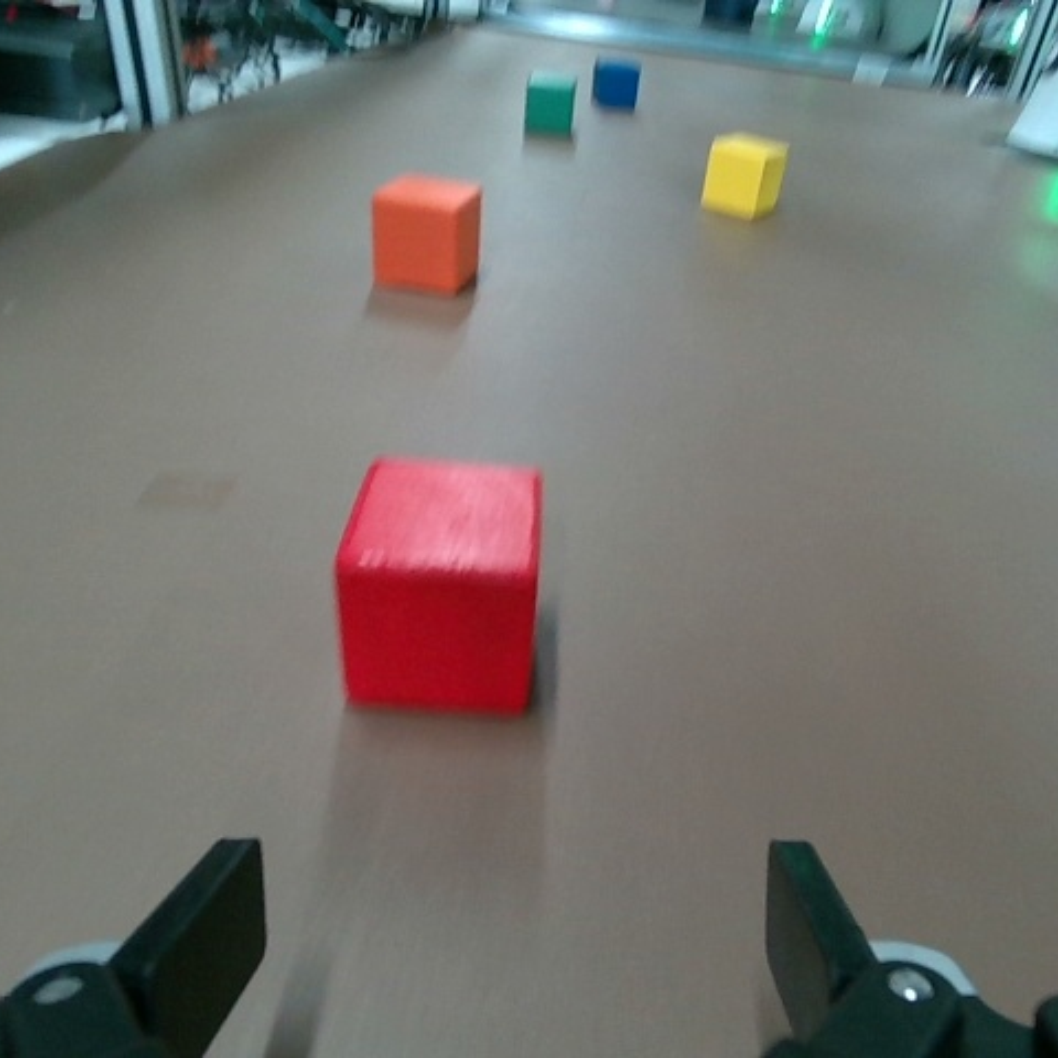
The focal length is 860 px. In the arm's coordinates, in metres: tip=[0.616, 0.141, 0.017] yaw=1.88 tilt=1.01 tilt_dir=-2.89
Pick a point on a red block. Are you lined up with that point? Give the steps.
Red block: at (437, 583)
Going straight down, the gripper lands at: (514, 929)
Error right in the image ≈ -0.022 m
Error up in the image ≈ 0.065 m
Image right, in the arm's axes = (cos(yaw), sin(yaw)) = (cos(1.88), sin(1.88)) = (-0.304, 0.953)
Image up, in the arm's axes = (-sin(yaw), cos(yaw)) = (-0.953, -0.304)
Move = error right * image right + error up * image up = -0.022 * (-0.304, 0.953) + 0.065 * (-0.953, -0.304) = (-0.055, -0.041) m
New position = tip + move = (0.616, 0.141) + (-0.055, -0.041) = (0.561, 0.100) m
Distance to move = sqrt((-0.055)^2 + (-0.041)^2) = 0.069 m
Lined up (within 0.02 m)? 0.069 >= 0.02, so no
